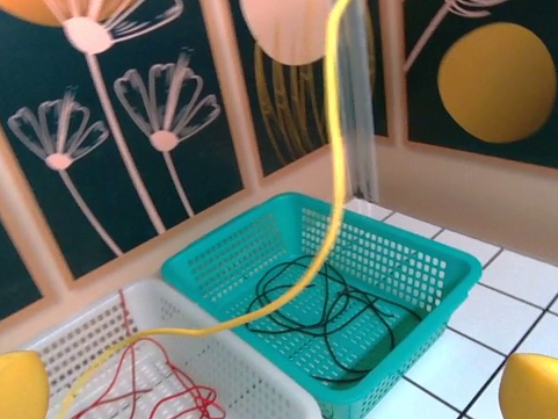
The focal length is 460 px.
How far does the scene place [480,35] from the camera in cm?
67.1

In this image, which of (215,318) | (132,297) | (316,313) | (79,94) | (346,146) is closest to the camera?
(215,318)

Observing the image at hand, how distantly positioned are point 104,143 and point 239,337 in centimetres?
31.5

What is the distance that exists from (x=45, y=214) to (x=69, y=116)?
5.04 inches

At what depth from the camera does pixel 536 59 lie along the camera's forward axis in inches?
24.83

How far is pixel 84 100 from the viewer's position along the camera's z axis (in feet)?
1.873

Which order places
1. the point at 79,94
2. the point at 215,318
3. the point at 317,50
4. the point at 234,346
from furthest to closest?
1. the point at 317,50
2. the point at 79,94
3. the point at 215,318
4. the point at 234,346

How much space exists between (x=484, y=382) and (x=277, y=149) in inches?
18.85

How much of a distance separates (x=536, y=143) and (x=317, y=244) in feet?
1.173

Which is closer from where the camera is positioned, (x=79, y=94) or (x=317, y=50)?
(x=79, y=94)

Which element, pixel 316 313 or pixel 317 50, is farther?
pixel 317 50

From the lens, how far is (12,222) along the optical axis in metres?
0.554

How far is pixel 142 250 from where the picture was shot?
27.02 inches

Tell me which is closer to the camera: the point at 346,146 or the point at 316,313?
the point at 316,313

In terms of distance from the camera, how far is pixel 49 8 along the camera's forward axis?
51.7cm

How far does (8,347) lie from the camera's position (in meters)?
0.589

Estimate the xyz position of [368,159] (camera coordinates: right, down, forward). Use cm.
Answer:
(17.9, -10.0, 92.9)

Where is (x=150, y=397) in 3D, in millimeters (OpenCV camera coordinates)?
(-161, 235, 567)

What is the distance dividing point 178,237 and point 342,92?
400 millimetres

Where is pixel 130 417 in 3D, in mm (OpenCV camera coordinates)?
(-178, 249, 541)

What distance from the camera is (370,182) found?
0.956 metres

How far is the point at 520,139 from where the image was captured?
2.289 feet

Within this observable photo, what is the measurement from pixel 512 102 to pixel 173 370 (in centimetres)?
61.2
